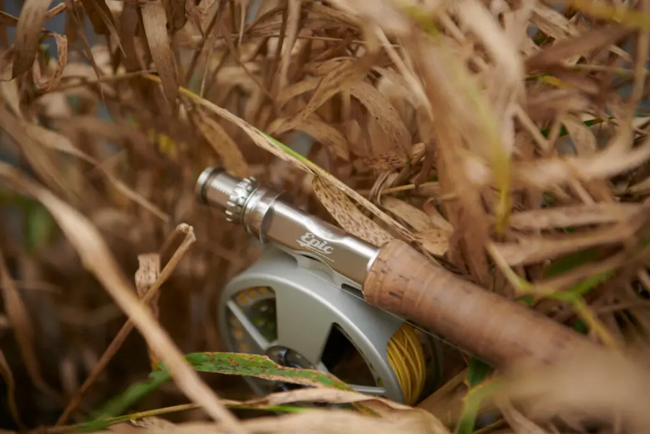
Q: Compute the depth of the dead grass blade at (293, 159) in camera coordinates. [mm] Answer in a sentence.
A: The depth of the dead grass blade at (293, 159) is 389 mm.
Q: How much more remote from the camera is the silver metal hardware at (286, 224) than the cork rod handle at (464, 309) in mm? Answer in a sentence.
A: How much farther the silver metal hardware at (286, 224) is than the cork rod handle at (464, 309) from the camera: 61 mm.
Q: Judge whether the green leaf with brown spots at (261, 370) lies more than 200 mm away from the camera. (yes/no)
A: yes
